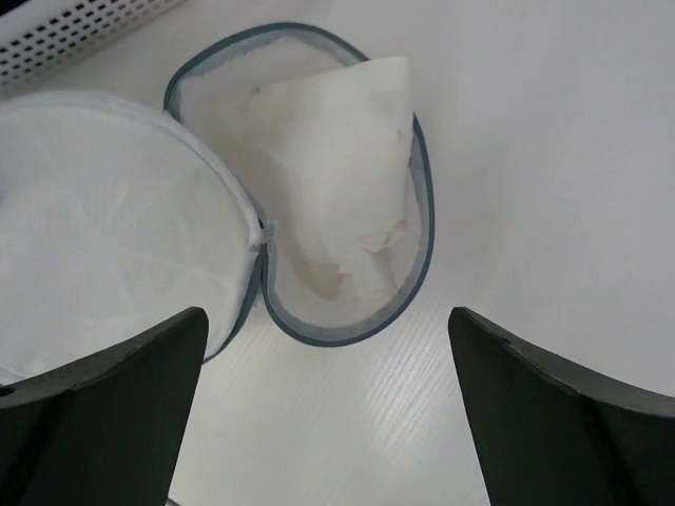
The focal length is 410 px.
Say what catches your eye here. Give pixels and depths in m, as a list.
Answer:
- bra (338,158): 0.231 m

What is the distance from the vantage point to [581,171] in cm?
34.6

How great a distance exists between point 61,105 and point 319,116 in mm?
123

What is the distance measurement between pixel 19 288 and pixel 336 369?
0.758 feet

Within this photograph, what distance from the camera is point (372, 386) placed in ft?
1.15

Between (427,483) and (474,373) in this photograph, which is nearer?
(474,373)

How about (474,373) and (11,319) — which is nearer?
(474,373)

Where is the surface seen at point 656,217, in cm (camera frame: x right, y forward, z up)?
(26.9, 34.4, 3.3)

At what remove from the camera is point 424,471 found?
0.35 metres

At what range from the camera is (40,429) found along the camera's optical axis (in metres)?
0.06

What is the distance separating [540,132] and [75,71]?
0.41 metres

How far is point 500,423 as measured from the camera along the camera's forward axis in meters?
0.10

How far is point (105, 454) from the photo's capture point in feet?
0.26

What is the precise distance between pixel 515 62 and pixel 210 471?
1.434 feet

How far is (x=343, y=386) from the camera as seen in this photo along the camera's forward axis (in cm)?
35.0

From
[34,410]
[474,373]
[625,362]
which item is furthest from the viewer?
[625,362]

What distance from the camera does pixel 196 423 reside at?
35.4cm

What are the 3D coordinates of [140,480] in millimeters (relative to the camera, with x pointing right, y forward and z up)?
(-46, 95, -52)
